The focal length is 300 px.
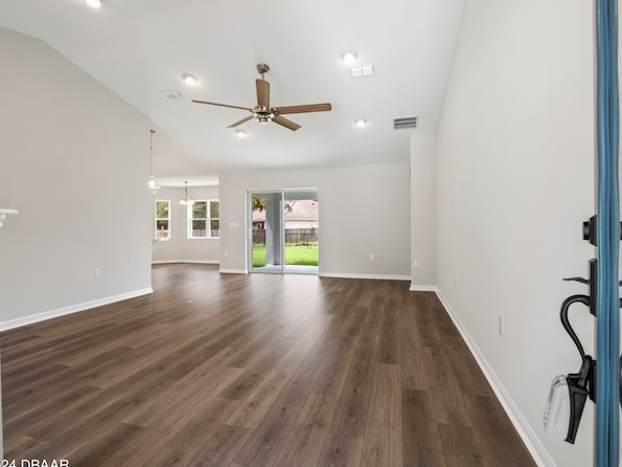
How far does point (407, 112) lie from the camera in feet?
15.7

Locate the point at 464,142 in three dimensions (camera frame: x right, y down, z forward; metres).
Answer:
(1.50, -0.88, 2.96)

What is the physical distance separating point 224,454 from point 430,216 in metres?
4.85

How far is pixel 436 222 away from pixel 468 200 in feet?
8.30

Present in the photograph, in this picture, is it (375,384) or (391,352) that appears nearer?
(375,384)

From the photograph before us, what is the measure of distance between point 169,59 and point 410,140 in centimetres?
408

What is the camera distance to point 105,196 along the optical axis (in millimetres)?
4440

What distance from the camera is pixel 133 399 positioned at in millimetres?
1869

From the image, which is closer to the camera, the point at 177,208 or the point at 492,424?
the point at 492,424

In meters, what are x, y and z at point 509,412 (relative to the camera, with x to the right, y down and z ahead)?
(1.11, 0.99, 1.68)

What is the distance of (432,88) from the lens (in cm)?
426

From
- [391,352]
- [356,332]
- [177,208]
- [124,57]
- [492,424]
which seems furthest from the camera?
[177,208]

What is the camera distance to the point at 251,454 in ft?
4.58

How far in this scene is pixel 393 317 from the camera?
3713 millimetres

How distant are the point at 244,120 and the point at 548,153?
10.9ft

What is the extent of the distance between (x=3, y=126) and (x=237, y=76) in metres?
2.72

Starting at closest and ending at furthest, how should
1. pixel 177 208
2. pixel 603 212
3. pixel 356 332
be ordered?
pixel 603 212 → pixel 356 332 → pixel 177 208

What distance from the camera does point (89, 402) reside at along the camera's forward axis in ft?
6.03

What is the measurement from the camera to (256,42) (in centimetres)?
355

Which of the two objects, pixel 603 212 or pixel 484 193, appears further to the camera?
pixel 484 193

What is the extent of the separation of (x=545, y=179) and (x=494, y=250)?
30.4 inches

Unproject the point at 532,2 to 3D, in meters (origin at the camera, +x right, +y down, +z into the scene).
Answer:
(1.08, -1.12, 1.49)

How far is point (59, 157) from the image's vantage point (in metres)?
3.85
